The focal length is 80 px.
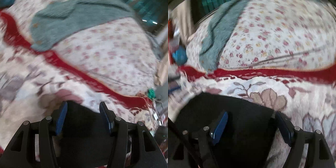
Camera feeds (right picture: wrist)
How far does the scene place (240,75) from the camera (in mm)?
343

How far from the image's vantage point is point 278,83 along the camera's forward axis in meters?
0.24

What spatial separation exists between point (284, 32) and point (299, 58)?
0.17 meters

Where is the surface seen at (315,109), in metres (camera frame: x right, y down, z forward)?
(0.144, 0.052, 0.133)

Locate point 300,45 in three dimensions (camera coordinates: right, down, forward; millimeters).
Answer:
(235, -192, 305)

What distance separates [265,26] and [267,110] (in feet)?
1.44

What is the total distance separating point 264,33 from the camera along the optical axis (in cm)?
37.0

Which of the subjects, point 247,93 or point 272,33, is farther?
point 272,33

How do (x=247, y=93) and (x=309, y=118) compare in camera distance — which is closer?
(x=309, y=118)

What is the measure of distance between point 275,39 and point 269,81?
0.25 m

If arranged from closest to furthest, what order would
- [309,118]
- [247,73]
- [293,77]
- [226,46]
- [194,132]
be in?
1. [194,132]
2. [309,118]
3. [293,77]
4. [247,73]
5. [226,46]

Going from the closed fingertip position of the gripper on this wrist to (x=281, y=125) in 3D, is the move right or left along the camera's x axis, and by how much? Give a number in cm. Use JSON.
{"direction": "right", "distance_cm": 4.0}

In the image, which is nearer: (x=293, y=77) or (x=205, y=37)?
(x=293, y=77)

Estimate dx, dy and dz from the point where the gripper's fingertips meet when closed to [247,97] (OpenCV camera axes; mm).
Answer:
(-10, -14, 78)

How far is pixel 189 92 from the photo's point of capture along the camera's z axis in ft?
0.94

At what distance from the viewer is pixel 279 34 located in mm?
345

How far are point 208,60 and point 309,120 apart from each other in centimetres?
60.7

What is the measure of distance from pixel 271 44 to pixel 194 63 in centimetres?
67.8

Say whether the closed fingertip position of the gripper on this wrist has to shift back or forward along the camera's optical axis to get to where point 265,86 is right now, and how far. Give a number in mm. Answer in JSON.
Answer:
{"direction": "forward", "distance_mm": 97}

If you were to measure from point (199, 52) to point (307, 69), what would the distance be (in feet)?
2.43

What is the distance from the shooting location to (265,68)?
382mm

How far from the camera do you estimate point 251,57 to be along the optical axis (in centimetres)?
40.1

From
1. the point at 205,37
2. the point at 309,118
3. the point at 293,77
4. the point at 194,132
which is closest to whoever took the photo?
the point at 194,132

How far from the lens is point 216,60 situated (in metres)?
0.46

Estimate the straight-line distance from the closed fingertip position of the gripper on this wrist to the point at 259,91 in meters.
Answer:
0.09

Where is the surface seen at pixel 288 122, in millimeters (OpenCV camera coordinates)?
(44, 44, 80)

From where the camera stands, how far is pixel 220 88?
0.873 feet
